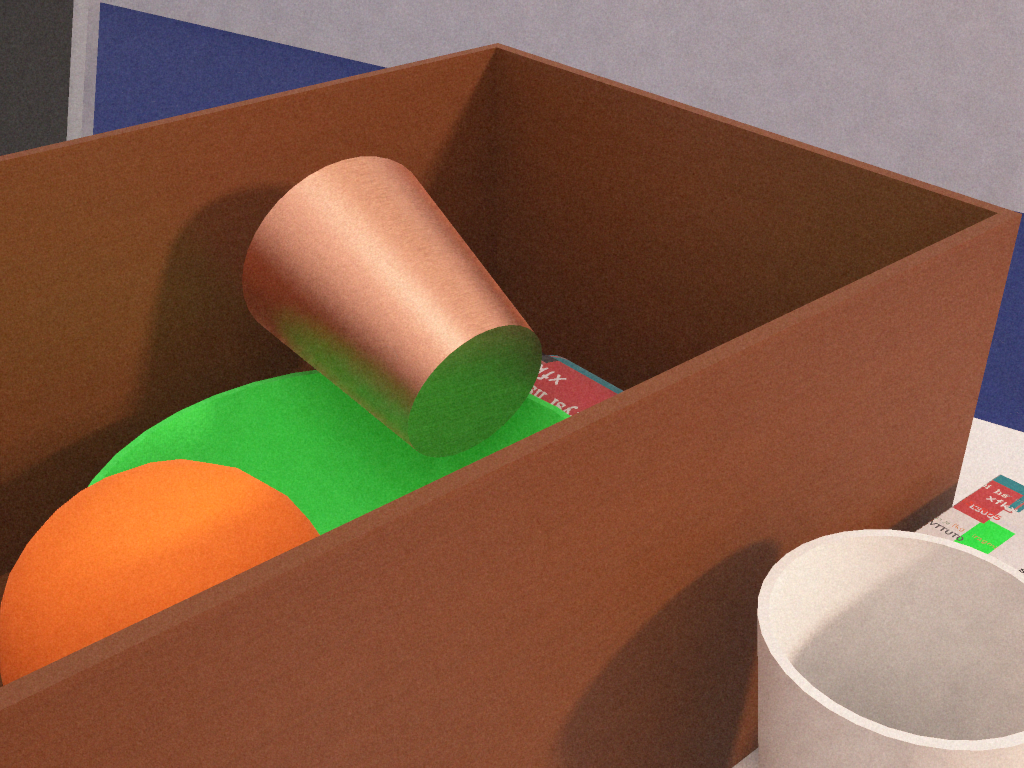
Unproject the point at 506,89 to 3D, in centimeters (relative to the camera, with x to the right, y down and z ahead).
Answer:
(-0.3, -13.5, 55.2)

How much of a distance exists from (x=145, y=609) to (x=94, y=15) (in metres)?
0.406

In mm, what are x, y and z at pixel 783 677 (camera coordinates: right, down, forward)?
(67, 72, 297)

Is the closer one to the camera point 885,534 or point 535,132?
point 885,534

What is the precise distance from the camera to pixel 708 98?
112.13 inches

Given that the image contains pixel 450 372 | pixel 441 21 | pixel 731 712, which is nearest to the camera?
pixel 731 712

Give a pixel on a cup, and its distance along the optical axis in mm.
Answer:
(391, 305), 423 mm

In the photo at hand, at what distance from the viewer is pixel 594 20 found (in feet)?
9.651

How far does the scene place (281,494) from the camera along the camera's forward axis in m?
0.311

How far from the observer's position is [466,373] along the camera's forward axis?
16.74 inches

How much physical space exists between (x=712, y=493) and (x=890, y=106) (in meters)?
2.477

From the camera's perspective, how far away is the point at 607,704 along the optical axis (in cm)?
33.5

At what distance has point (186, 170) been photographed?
1.541 ft

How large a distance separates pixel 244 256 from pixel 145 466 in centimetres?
21.8

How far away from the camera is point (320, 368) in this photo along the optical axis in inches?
17.86

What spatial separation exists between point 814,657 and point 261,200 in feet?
0.938

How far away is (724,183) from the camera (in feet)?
1.543

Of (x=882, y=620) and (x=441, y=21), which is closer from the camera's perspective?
(x=882, y=620)
